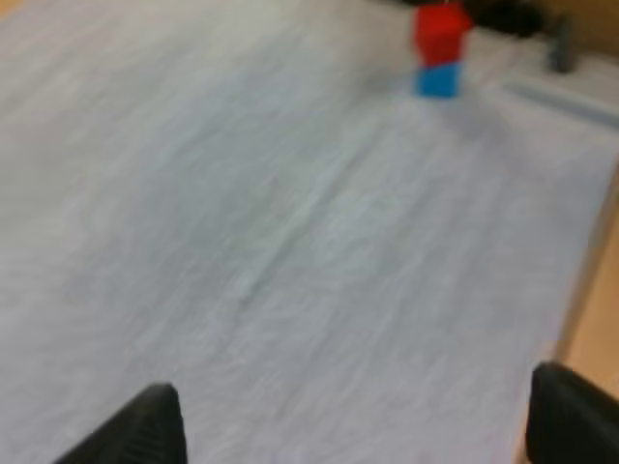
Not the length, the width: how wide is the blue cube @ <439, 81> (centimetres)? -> Somewhere near 2.8 cm.
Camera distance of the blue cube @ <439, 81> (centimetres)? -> Somewhere near 55.3 cm.
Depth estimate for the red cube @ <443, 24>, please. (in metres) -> Roughly 0.530 m from the viewpoint.
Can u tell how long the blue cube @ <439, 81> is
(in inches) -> Maybe 1.5 in.
